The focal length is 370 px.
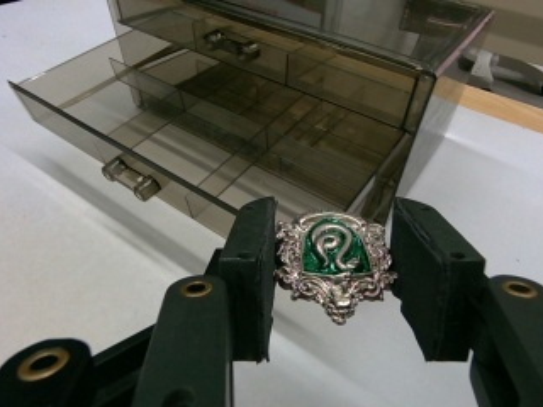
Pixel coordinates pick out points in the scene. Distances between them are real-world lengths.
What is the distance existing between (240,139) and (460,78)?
5.93 inches

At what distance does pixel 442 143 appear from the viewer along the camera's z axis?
0.299m

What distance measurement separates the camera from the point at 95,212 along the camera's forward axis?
0.782 feet

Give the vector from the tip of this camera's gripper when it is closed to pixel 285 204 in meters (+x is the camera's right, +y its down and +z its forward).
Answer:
(-0.008, -0.006, 0.134)

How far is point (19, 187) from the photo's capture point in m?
0.255

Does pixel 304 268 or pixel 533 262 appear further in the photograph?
pixel 533 262

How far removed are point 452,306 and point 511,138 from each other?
0.997 feet

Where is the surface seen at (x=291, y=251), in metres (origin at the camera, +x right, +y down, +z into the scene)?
(0.005, 0.012, 0.093)

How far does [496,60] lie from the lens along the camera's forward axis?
1.704m

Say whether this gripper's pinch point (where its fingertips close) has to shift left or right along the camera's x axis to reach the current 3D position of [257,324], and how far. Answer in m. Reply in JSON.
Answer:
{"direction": "left", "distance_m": 0.021}

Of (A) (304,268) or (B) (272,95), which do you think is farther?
(B) (272,95)

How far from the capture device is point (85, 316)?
0.188 metres

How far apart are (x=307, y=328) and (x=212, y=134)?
0.161 metres

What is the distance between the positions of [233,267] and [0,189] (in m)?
0.247

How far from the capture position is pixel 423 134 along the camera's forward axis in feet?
0.644

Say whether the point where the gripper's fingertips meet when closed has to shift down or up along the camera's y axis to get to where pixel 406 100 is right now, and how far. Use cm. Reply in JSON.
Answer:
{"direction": "up", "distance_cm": 5.5}

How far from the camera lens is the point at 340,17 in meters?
0.202

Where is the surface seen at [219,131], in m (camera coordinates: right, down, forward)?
(-0.037, -0.052, 0.271)

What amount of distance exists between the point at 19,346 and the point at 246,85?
7.05 inches

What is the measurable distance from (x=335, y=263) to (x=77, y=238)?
18.5cm

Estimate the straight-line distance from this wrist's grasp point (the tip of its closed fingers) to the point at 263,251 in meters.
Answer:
0.039

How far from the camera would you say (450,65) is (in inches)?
6.78

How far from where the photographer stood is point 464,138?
0.999 feet

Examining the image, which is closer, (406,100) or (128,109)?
(406,100)

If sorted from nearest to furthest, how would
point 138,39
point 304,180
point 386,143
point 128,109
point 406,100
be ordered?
1. point 406,100
2. point 386,143
3. point 304,180
4. point 138,39
5. point 128,109

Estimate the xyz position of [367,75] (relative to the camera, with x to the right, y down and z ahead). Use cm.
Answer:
(4.7, -6.3, 17.6)

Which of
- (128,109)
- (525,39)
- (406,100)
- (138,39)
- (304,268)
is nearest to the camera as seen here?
(304,268)
